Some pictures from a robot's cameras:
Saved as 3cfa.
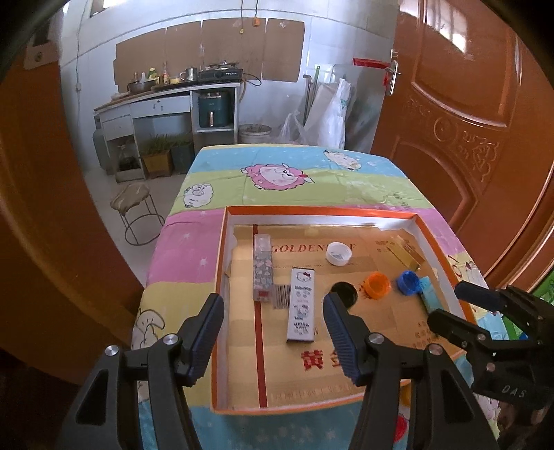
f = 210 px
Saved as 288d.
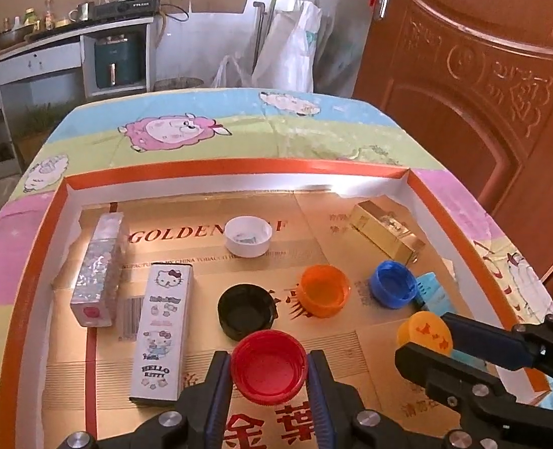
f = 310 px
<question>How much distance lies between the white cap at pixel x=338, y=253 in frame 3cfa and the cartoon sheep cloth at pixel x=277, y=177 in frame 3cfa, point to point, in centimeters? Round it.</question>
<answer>21 centimetres</answer>
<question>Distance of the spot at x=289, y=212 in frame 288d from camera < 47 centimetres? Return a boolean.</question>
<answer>true</answer>
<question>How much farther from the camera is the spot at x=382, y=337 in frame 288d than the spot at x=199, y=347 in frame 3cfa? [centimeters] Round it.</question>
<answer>9 centimetres</answer>
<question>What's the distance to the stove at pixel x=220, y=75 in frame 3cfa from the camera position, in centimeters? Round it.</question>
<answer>106 centimetres</answer>
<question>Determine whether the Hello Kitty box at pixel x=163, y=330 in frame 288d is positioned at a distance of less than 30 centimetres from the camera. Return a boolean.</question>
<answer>true</answer>
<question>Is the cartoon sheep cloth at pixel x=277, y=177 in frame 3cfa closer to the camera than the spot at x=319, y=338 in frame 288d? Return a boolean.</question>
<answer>false</answer>
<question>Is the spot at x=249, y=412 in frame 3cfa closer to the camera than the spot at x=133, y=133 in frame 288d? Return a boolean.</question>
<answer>true</answer>
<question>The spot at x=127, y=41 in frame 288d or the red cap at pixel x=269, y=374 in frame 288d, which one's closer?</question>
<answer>the red cap at pixel x=269, y=374 in frame 288d</answer>
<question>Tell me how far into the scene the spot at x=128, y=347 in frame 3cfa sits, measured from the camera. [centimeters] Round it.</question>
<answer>16 centimetres</answer>
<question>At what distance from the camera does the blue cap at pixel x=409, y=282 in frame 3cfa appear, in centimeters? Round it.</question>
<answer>22 centimetres</answer>
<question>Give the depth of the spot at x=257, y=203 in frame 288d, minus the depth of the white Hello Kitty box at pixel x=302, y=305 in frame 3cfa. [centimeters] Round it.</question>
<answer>5 centimetres</answer>
